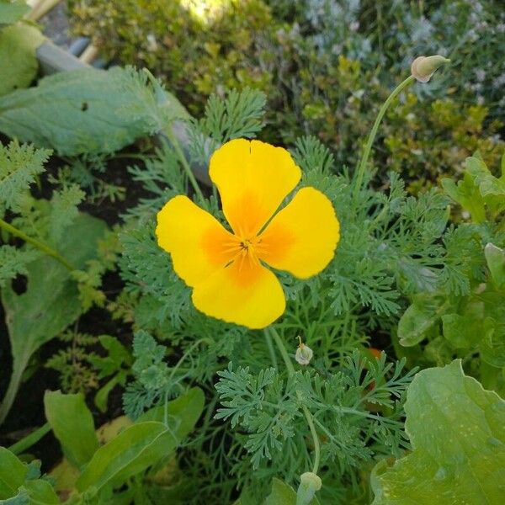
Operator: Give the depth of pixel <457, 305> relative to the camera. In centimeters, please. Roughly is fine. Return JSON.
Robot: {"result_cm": 43}
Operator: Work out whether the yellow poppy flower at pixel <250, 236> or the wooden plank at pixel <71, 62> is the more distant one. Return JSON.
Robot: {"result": "wooden plank"}
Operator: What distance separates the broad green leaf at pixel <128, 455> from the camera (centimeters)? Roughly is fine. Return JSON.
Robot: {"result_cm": 41}
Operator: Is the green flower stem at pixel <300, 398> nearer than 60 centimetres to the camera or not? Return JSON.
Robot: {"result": true}
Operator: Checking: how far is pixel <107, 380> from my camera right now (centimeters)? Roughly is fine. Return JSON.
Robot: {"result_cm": 53}
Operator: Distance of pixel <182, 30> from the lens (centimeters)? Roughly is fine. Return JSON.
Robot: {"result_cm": 61}
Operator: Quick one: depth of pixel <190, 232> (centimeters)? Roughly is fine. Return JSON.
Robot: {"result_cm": 36}
